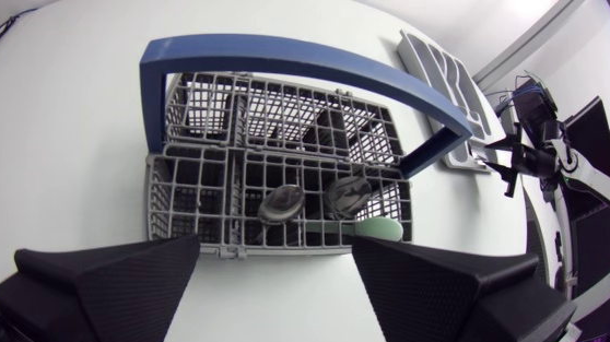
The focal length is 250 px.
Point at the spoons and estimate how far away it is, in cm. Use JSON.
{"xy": [284, 202], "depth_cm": 15.4}
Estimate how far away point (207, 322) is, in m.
0.23
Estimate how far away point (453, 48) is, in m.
0.78
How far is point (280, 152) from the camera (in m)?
0.18
